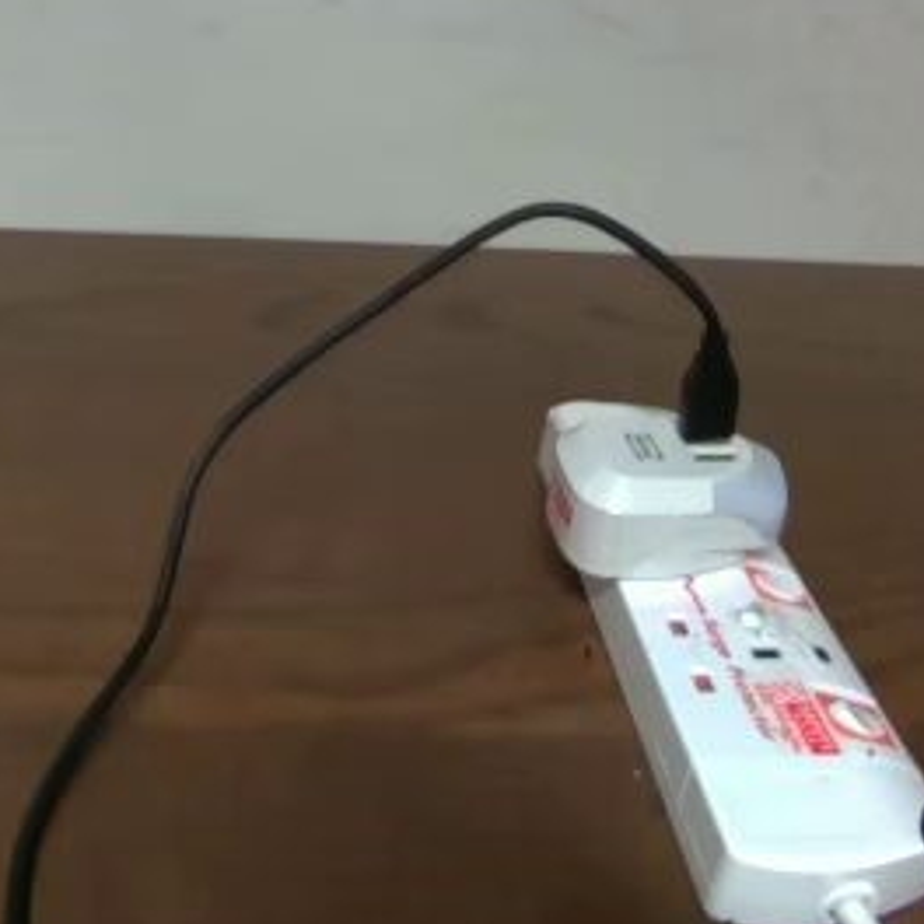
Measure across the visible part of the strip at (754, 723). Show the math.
Actual size: about 6.7 cm
Opposite edges: (647, 767), (862, 680)
Size in pixels = sqrt((862 - 647)^2 + (767 - 680)^2) = 232 px
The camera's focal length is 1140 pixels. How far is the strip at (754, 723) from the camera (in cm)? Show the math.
Distance = focal length * actual size / size in pixels = 1140 * 6.7 / 232 = 32.9 cm
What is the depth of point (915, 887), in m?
0.273
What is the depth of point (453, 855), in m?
0.288
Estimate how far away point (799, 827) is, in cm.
27.0
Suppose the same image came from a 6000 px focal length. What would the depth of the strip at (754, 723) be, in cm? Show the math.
Distance = focal length * actual size / size in pixels = 6000 * 6.7 / 232 = 173.3 cm
